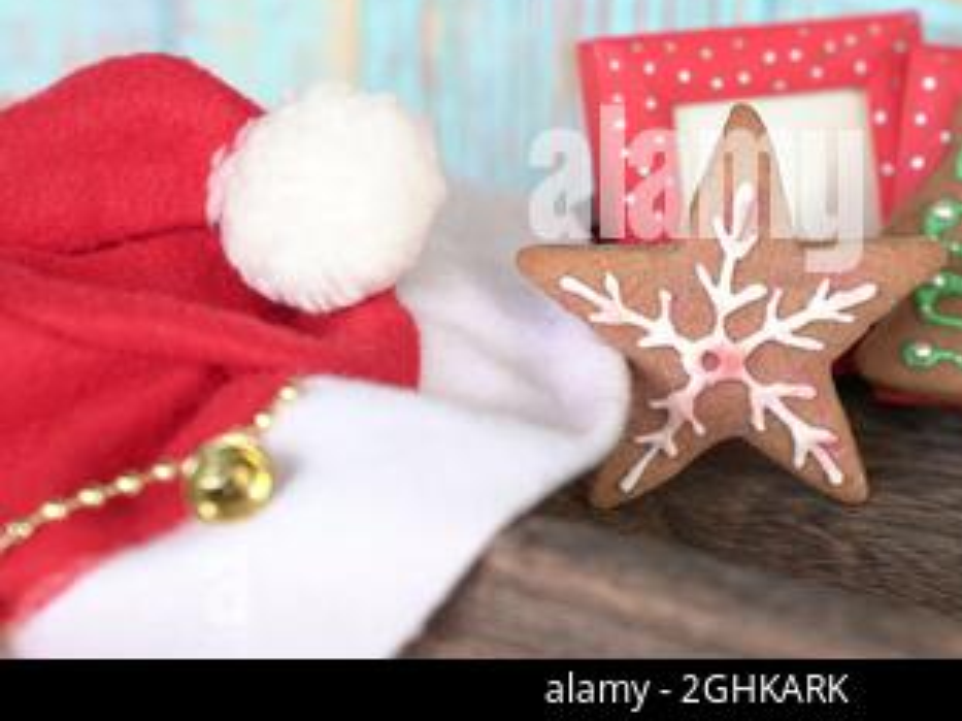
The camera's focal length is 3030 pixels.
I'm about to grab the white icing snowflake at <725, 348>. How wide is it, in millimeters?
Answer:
67 millimeters.
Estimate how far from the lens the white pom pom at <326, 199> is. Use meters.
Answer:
0.673 meters.
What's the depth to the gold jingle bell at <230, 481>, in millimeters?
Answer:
613 millimeters.
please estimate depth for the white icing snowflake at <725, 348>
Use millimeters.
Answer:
703 millimeters.
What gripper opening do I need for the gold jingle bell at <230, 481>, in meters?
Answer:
0.018 meters.
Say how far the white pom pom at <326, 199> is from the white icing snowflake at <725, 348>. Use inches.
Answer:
3.9 inches.
